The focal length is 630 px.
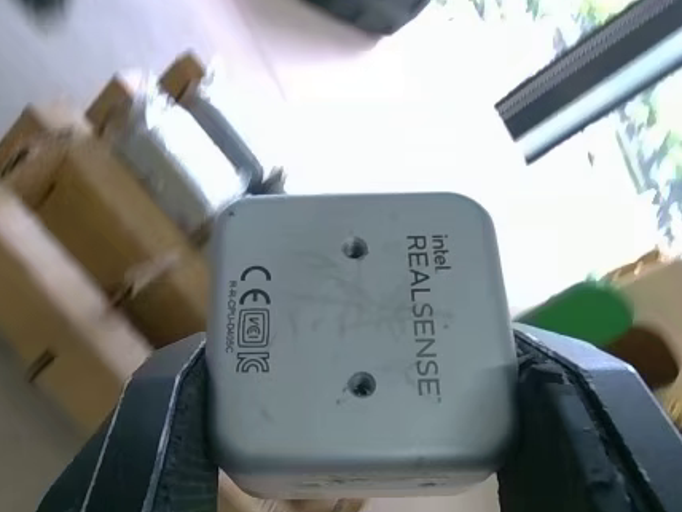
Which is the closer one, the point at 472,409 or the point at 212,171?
the point at 472,409

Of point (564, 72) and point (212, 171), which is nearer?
point (212, 171)

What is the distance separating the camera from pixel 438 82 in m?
0.639

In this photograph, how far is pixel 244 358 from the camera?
86 mm

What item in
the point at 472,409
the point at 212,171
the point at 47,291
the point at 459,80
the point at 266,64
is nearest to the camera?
the point at 472,409

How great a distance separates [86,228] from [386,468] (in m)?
0.142

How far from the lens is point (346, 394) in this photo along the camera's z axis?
84 mm

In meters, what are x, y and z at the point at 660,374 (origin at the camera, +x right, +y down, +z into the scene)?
(0.203, 0.076, 0.407)

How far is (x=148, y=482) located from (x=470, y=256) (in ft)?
0.189

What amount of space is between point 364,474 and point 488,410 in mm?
19

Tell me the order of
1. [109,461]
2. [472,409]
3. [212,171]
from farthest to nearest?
1. [212,171]
2. [472,409]
3. [109,461]

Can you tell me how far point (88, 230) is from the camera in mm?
189

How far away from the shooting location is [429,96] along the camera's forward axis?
0.595m

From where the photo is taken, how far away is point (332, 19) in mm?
506

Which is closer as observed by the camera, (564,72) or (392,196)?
(392,196)

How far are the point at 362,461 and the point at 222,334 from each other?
0.026 metres

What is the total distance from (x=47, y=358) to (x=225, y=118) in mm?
110

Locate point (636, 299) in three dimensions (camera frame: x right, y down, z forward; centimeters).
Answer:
(18.6, 2.8, 40.8)

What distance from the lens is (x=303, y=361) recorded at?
8.6cm

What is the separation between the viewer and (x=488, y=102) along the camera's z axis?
2.536ft

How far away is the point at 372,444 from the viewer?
0.081 meters

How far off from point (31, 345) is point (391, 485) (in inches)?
4.93

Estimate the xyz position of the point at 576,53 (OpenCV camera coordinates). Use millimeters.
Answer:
(305, -262, 862)
